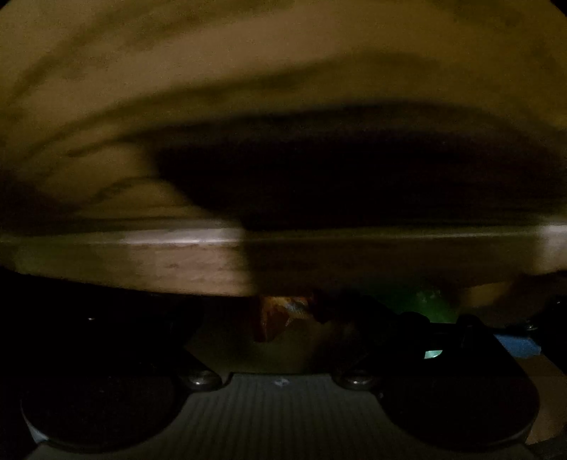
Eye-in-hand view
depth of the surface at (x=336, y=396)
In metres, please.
approximately 0.054 m
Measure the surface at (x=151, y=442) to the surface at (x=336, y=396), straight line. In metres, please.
approximately 0.043 m
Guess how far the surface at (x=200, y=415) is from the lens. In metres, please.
approximately 0.048 m
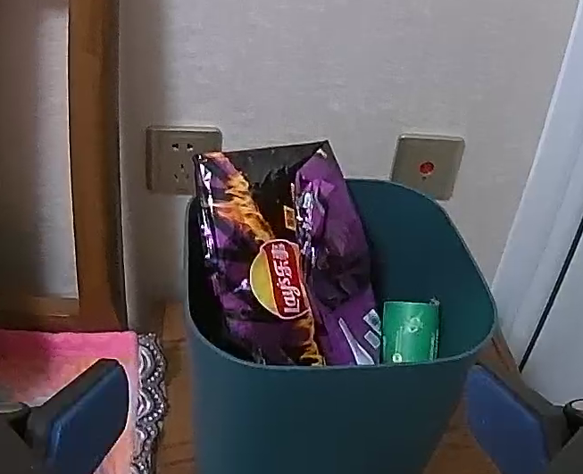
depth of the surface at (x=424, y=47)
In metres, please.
approximately 0.703 m
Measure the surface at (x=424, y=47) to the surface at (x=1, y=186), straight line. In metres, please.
approximately 0.499 m
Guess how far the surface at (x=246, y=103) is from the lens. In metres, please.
approximately 0.734 m
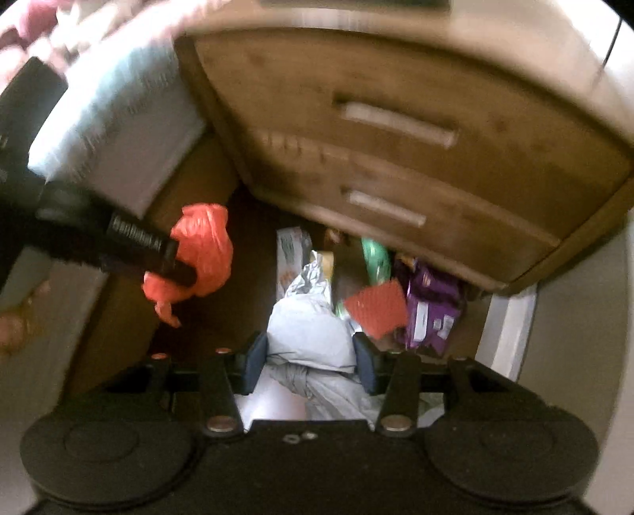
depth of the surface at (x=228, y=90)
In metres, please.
approximately 0.262 m
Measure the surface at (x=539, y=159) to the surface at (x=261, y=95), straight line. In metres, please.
approximately 0.263 m
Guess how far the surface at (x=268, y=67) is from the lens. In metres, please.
approximately 0.215 m
